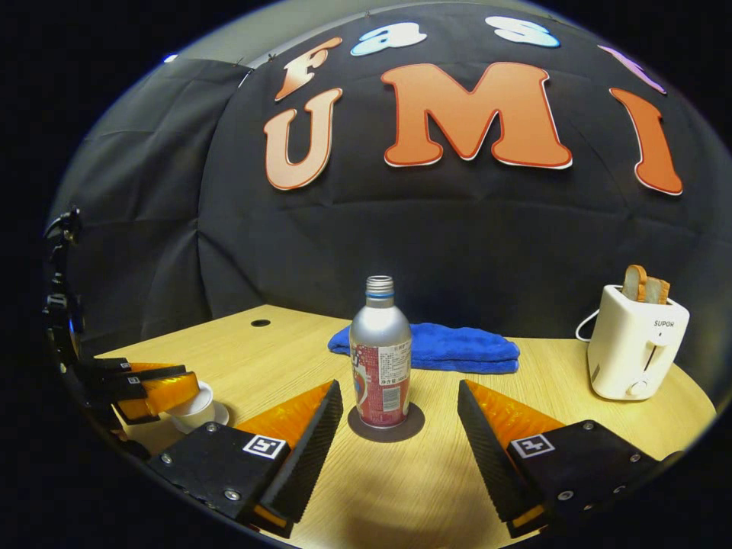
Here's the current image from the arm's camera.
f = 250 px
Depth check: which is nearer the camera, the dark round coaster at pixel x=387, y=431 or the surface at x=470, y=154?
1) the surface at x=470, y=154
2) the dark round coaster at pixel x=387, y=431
2) the dark round coaster at pixel x=387, y=431
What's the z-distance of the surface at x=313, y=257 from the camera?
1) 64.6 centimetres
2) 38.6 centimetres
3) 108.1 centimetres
1) 64.6 centimetres
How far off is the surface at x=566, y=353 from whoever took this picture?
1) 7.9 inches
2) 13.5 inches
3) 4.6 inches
2) 13.5 inches
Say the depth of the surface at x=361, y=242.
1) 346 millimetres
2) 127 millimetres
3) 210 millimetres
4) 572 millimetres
4) 572 millimetres
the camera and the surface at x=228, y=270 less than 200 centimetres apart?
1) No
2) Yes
2) Yes
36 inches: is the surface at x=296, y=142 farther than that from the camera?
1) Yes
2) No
2) No
